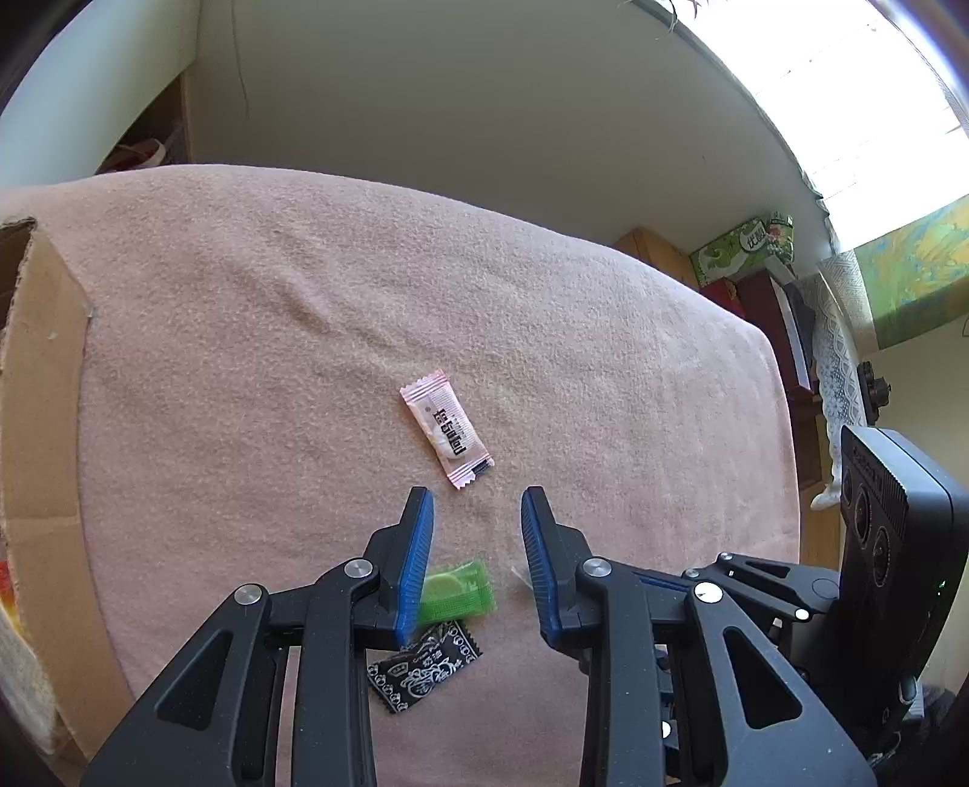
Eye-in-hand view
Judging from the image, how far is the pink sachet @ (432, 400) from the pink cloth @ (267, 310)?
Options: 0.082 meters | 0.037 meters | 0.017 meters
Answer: 0.082 meters
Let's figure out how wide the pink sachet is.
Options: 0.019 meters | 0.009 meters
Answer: 0.019 meters
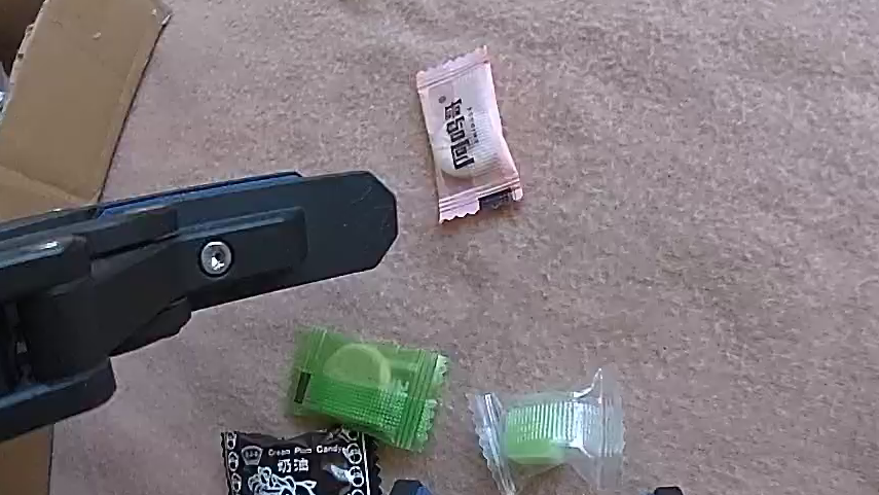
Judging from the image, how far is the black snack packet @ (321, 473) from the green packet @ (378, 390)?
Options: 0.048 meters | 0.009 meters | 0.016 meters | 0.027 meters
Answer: 0.027 meters
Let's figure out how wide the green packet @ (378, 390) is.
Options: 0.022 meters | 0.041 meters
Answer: 0.022 meters
